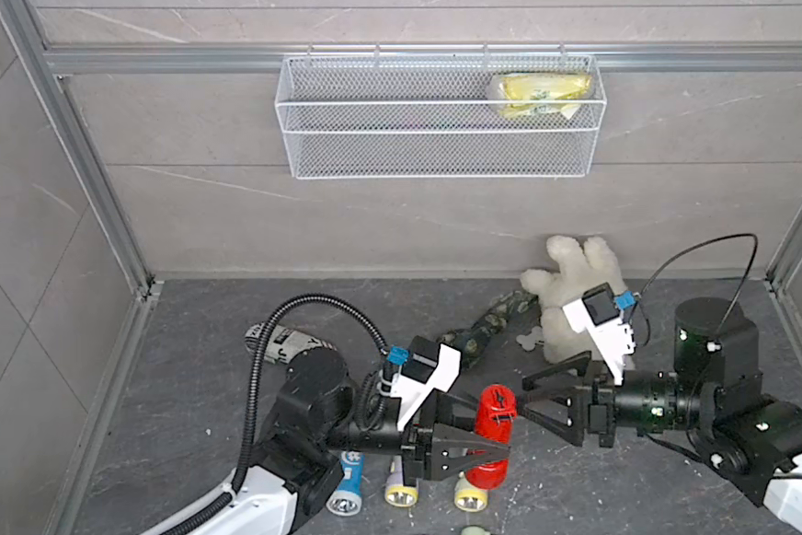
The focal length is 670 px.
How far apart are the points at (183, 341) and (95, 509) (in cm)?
31.0
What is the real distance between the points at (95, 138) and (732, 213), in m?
1.063
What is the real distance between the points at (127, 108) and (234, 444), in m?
0.533
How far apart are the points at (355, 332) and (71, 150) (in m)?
0.519
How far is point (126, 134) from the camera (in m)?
1.043
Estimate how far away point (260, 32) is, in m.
0.920
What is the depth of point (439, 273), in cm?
122.8
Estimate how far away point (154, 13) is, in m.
0.904
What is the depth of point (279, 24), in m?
0.911
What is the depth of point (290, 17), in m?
0.903
